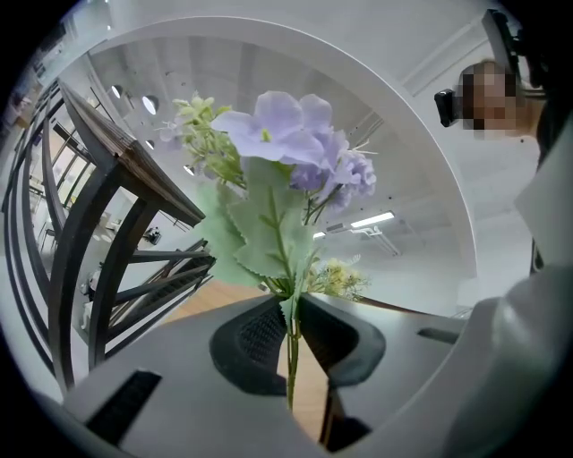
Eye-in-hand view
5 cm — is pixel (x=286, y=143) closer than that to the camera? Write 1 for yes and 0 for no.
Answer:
0
